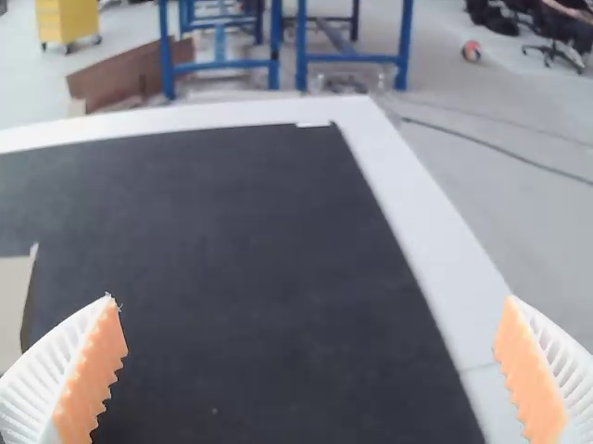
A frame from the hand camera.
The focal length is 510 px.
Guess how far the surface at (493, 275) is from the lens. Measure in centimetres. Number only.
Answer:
63.5
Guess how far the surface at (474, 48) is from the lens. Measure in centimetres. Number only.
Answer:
438.2
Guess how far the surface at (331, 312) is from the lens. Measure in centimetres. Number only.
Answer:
57.2
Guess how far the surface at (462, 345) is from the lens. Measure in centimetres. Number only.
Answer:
53.4
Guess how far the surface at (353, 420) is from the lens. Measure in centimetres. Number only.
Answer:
45.3
